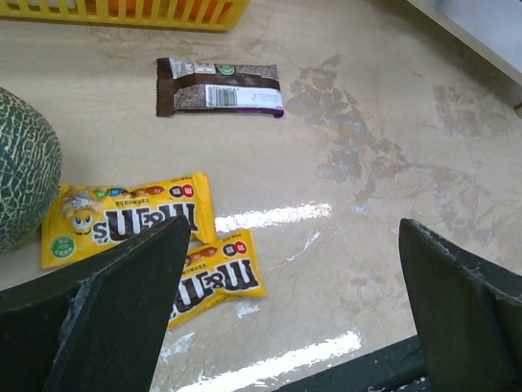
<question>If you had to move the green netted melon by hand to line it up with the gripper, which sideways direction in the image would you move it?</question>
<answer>Right</answer>
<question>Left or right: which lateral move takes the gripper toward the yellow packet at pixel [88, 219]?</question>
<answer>Left</answer>
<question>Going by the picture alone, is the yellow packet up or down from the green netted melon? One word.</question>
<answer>Down</answer>
